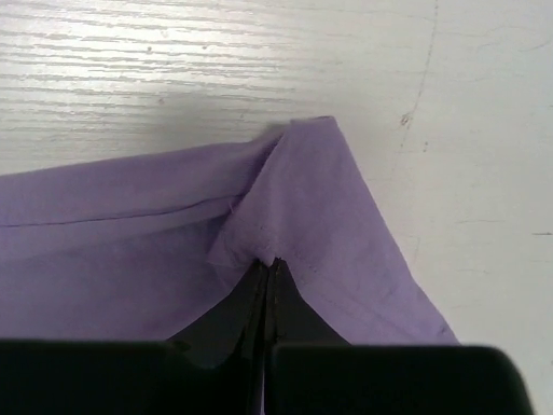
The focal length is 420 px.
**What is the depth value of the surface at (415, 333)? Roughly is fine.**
Maybe 8 inches.

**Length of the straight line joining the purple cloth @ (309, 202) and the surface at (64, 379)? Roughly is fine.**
Approximately 6 inches.

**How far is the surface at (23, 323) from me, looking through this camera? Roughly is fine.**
The depth is 6 inches.

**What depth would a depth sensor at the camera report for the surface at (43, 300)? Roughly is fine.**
6 inches, roughly.

